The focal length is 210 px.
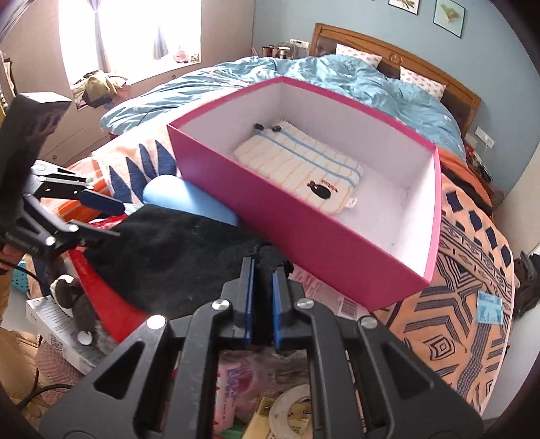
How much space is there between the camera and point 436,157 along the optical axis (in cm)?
20.4

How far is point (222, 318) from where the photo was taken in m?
0.072

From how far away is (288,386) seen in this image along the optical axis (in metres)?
0.117

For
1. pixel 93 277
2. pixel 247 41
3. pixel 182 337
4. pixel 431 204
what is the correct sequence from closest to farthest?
1. pixel 182 337
2. pixel 93 277
3. pixel 431 204
4. pixel 247 41

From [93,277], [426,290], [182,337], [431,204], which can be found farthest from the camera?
[426,290]

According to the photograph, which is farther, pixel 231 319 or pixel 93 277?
pixel 93 277

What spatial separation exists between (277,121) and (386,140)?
0.212 m

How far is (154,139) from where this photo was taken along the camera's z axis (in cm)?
35.4

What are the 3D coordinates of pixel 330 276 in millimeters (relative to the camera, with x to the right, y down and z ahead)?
(64, 60, 181)

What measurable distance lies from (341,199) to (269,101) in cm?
21.2

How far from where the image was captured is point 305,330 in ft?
0.224

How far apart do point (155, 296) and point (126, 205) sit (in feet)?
0.492

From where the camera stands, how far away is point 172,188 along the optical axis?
23.4 cm

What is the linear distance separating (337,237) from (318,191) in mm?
138

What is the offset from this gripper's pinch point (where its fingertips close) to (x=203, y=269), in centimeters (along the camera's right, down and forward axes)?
(-4.3, 0.4, 1.0)

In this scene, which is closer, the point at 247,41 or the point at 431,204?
the point at 431,204

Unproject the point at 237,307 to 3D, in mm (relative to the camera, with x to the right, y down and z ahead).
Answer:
(-10, 39, 77)

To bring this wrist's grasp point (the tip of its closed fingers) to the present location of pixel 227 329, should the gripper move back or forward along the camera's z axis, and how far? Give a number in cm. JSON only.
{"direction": "back", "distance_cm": 6.1}

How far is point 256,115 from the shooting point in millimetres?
326

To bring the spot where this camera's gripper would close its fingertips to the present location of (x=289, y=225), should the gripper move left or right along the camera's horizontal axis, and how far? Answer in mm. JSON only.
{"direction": "right", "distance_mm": 22}

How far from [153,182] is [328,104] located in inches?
11.68

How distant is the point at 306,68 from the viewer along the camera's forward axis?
1.170m

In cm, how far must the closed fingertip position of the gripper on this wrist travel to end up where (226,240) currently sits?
3.9

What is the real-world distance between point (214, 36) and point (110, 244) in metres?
2.586

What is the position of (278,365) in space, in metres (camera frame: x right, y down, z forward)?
(0.013, 0.119, 0.129)

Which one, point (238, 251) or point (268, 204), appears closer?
point (238, 251)

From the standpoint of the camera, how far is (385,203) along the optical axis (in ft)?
0.912
